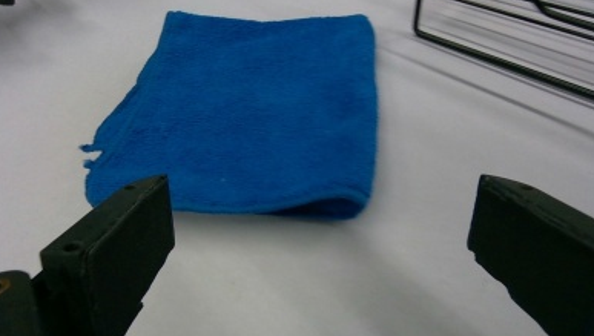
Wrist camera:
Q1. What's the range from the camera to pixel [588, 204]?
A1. 152mm

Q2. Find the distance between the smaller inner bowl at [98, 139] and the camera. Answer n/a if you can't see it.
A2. n/a

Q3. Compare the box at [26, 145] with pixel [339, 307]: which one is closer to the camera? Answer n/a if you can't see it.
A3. n/a

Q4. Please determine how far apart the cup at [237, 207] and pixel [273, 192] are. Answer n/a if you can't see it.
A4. n/a

